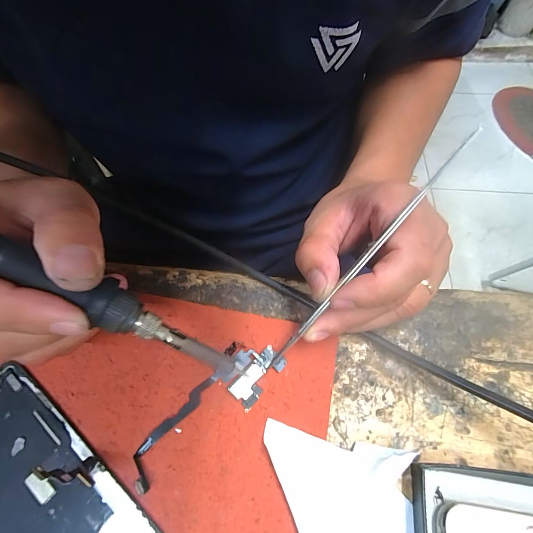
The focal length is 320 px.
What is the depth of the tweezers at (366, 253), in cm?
16.2
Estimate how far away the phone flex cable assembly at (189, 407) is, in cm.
17.4
